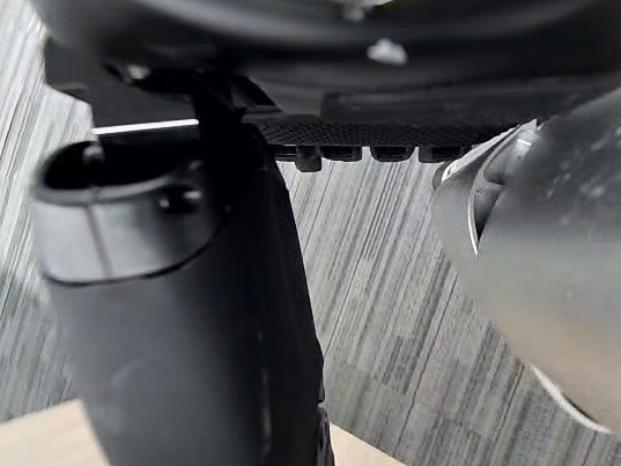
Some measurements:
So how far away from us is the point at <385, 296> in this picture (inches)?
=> 24.1
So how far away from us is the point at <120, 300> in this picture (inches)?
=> 2.0
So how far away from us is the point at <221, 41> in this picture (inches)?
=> 1.7
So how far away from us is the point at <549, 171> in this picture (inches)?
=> 3.6
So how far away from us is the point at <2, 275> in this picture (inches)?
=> 39.0
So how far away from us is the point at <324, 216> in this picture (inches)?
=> 26.3
